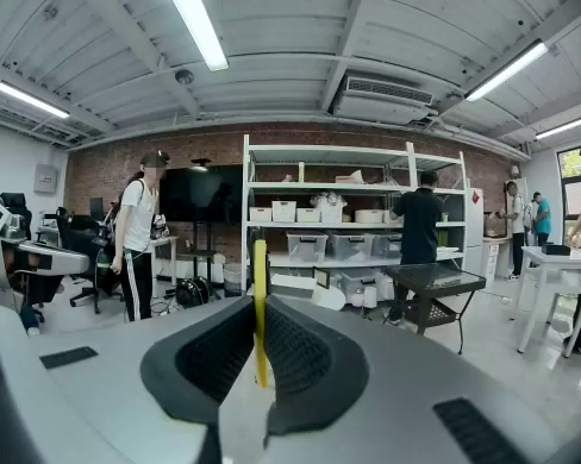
For the spot at pixel (x=363, y=74) versus the spot at pixel (x=393, y=201), closer to the camera is the spot at pixel (x=363, y=74).
Seen from the camera, the spot at pixel (x=289, y=66) lies at a depth of one hundred sixty-five centimetres.
In the real scene, the spot at pixel (x=172, y=75) and the spot at pixel (x=363, y=74) are separated by two hundred thirty-seven centimetres, point to point.
Checking the spot at pixel (x=211, y=251) against the spot at pixel (x=361, y=200), the one with less depth is the spot at pixel (x=211, y=251).
The z-distance from the camera to the spot at pixel (x=172, y=75) is one hundred thirty-nine centimetres.
